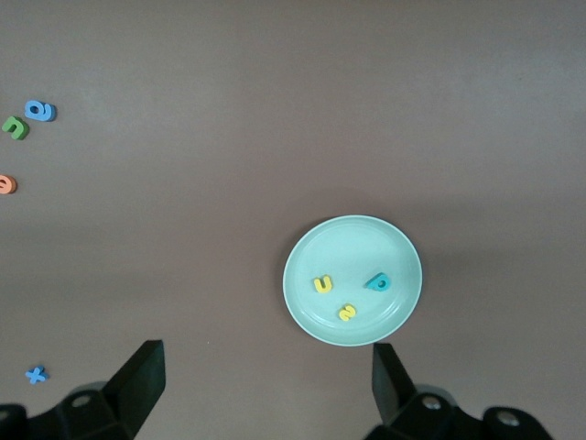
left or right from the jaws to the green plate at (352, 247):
right
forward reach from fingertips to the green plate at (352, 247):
35 centimetres
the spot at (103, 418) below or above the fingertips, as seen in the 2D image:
below
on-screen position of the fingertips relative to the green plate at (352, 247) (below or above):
below
